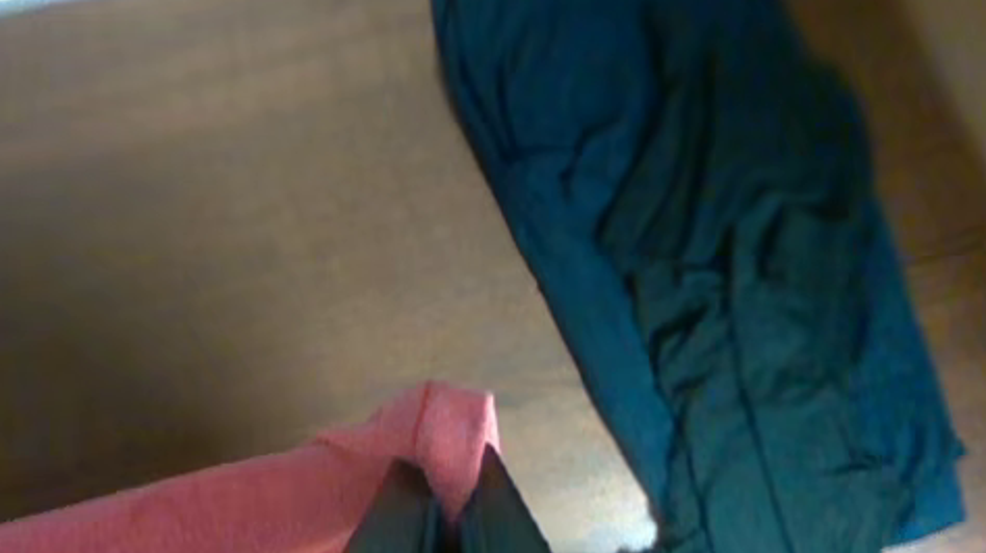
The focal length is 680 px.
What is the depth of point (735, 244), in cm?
49.7
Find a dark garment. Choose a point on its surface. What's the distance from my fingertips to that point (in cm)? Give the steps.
Where the fingertips would meet: at (442, 476), depth ≈ 9.5 cm
Dark garment: at (664, 127), depth ≈ 53.6 cm
Forward = object depth - fingertip depth = 53.6 - 9.5 = 44.1 cm
Right of the fingertips ≈ 17.6 cm
Down from the fingertips ≈ -11.5 cm
Total distance = sqrt(forward^2 + right^2 + down^2) = sqrt(44.1^2 + 17.6^2 + (-11.5)^2) = 48.9 cm
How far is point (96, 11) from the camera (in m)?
0.558
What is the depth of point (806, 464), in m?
0.459
